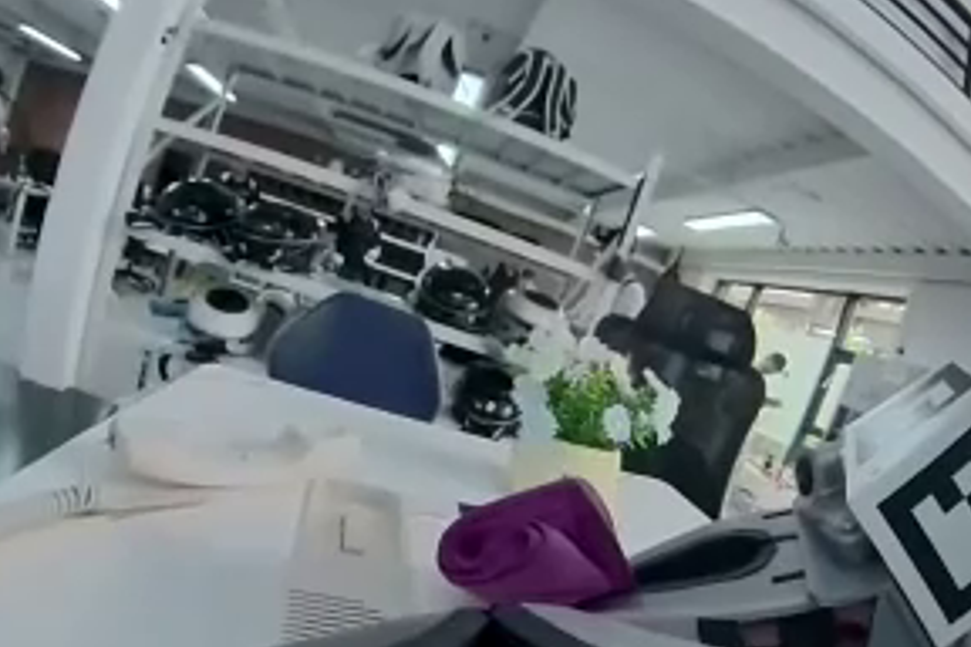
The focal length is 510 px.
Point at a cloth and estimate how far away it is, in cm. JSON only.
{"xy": [544, 544], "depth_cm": 20.6}
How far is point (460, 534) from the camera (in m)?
0.229
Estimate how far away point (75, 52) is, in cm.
394.4
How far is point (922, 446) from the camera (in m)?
0.128
